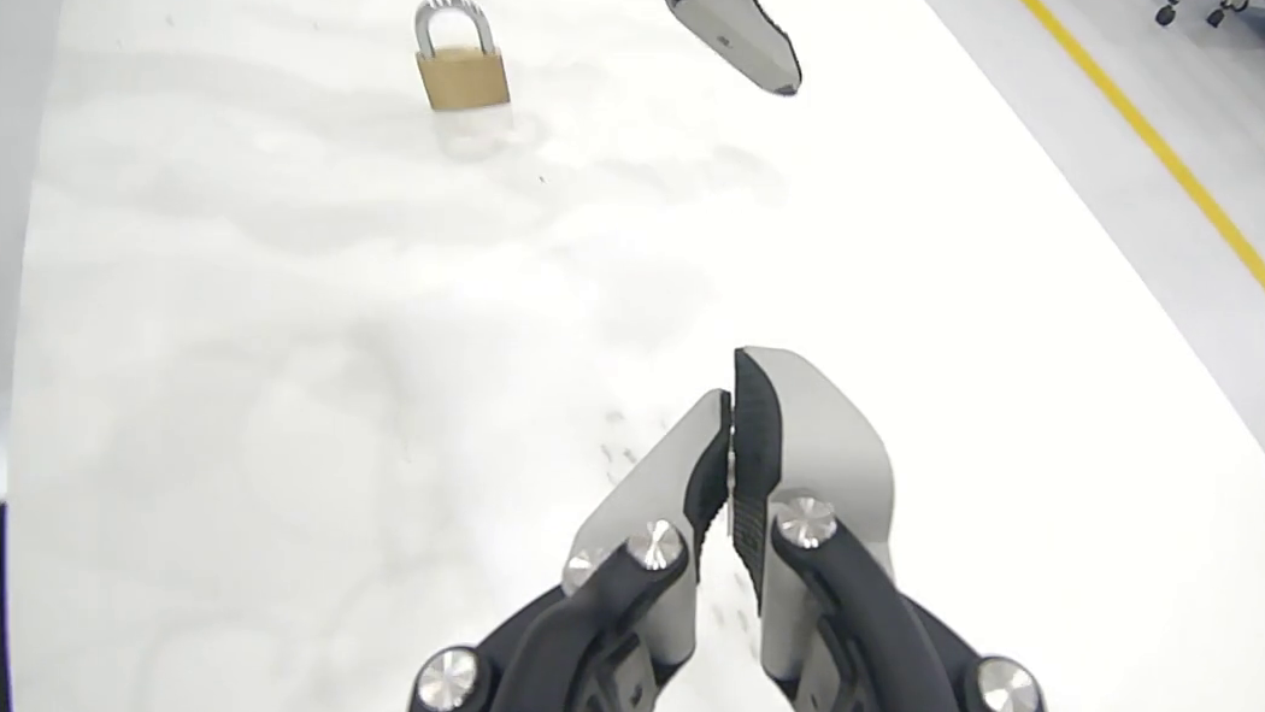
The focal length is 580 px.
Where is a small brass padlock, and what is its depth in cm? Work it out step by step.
Position in the image: (457, 77)
Edge pixels: (416, 60), (494, 45)
Size in the image = √((494 - 416)² + (60 - 45)²) = 79 px
Real size ≈ 4.4 cm
Distance from the camera = focal length × real size / size in the image = 580 × 4.4 / 79 = 32.3 cm
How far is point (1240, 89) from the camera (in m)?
1.795
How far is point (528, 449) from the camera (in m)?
0.252
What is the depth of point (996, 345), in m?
0.311
